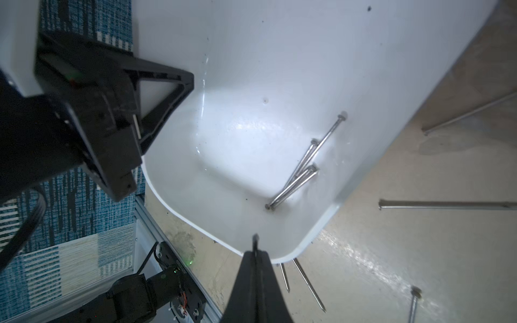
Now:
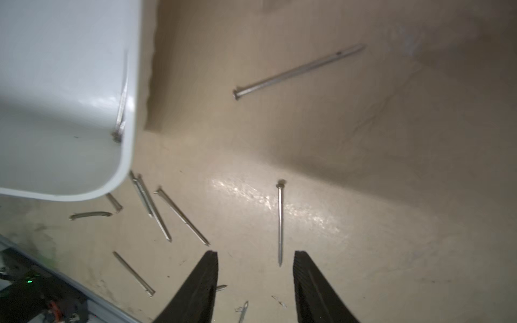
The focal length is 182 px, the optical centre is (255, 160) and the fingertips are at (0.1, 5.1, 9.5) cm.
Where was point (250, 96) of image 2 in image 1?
[393, 210]
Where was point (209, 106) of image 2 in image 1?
[351, 205]
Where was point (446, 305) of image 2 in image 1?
out of view
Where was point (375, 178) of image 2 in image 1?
out of view
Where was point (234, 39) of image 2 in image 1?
[385, 165]
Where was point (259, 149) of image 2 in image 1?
[394, 252]
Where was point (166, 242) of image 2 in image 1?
[285, 290]
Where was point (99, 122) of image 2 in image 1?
[264, 193]
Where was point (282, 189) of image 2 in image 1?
[418, 298]
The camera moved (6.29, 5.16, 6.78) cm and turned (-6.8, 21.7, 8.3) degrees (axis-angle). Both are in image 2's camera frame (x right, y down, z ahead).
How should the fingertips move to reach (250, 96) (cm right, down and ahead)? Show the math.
Same point in image 1: (393, 210)
Lens distortion: small, but non-square pixels can throw off triangulation
Depth ≈ 13.7 cm
Right of the camera ≈ -0.4 cm
Down from the camera ≈ -4.5 cm
Offset = (right, down, depth) - fingertips = (-0.4, -4.5, 13.7) - (0.1, 5.1, 9.5) = (-0.5, -9.6, 4.2) cm
Is that point where the fingertips would close? no
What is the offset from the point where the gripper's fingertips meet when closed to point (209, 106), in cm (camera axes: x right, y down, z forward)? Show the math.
Same point in image 1: (351, 205)
Lens distortion: small
With the camera's turn undone = (351, 205) rotated by (6.8, -21.7, -8.3) degrees = (277, 171)
Disparity in x = 277 - 209 = 68 px
Pixels from centre = 277 - 255 = 22 px
Depth = (focal length * move right - pixels from centre * move ahead) / disparity = (182 * 6.29 - 22 * 6.78) / 68 = (1144.78 - 149.16) / 68 = 995.62 / 68 = 14.6 cm
Right of the camera ≈ -3.7 cm
Down from the camera ≈ -4.1 cm
Offset = (right, down, depth) - fingertips = (-3.7, -4.1, 14.6) - (0.1, 5.1, 9.5) = (-3.8, -9.2, 5.1) cm
Is that point where the fingertips would close? no
